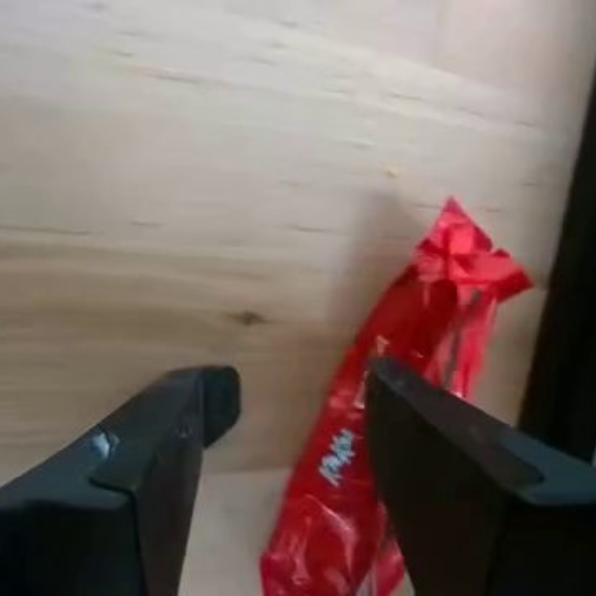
What vertical offset, in the gripper frame, lies between the red candy wrapper and the gripper's approach axis? Answer in centimeters. Round it.
=> down by 3 centimeters
Report the depth value at the red candy wrapper. Answer in centimeters. Round it.
=> 11 centimeters
